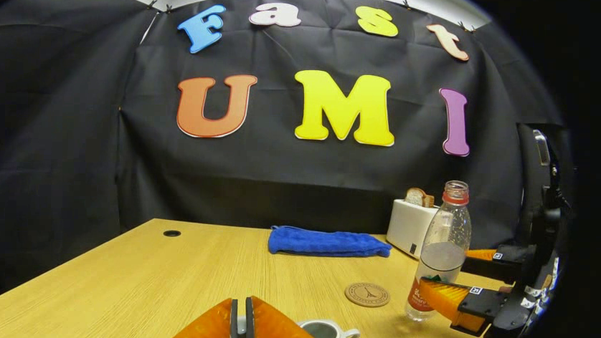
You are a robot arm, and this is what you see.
From this vantage point, how far off is the coaster at pixel (367,294) in cm?
35.0 cm.
Camera distance of the bench at pixel (132,281) in cm?
26.1 cm.
Please report the distance between the lens and the point at (189,316). (Unit: cm)
21.9 cm.
Find the distance between the point at (147,150) and the camera. (Unit: cm)
73.3 cm.
what is distance of the point at (383,215) to the camera
(Unit: cm)
73.9 cm.
Check which of the point at (178,312) and the point at (138,58) is farther from the camera.
The point at (138,58).
